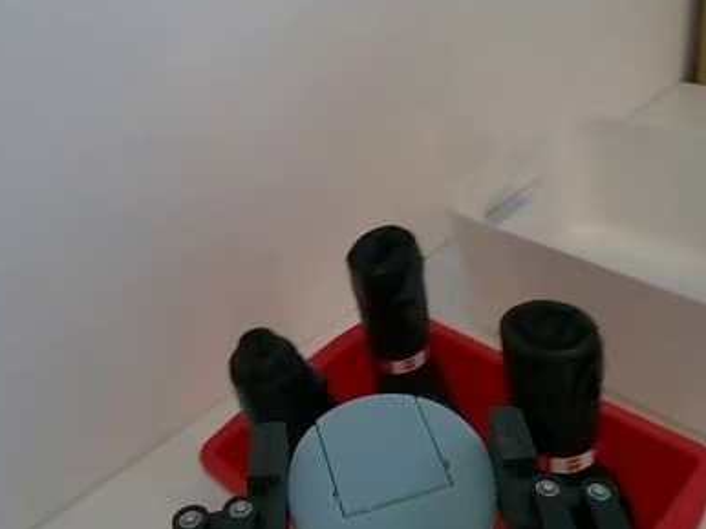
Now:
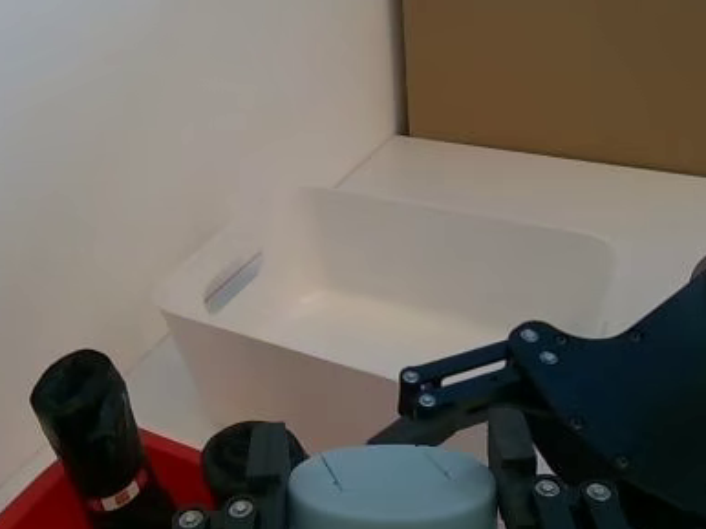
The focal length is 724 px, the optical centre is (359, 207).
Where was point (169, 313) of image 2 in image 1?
[457, 216]
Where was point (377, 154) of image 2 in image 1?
[663, 97]
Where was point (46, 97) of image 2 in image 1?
[365, 8]
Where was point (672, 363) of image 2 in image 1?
out of view
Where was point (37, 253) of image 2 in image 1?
[342, 150]
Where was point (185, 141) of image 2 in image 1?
[477, 64]
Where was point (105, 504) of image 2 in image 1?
[394, 366]
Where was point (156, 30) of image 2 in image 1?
out of view
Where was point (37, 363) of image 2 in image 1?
[331, 250]
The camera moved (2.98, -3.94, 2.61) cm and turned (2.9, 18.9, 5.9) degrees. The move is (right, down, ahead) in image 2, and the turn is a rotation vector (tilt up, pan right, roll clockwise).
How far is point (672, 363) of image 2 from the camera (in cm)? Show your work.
Same point in image 1: out of view, so can't triangulate
Depth by eye: about 22.6 cm
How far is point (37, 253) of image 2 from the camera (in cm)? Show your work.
Same point in image 1: (342, 150)
Lens distortion: small
With the camera's turn undone = (342, 150) rotated by (-2.9, -18.9, -5.9) degrees = (88, 200)
Disparity in y = 200 - 253 = -53 px
Pixels from centre = 200 - 207 = -7 px
Depth = (focal length * move down - pixels from centre * move ahead) / disparity = (724 * (-3.94) - (-7) * 2.61) / (-53) = (-2852.56 - (-18.27)) / (-53) = -2834.29 / (-53) = 53.5 cm
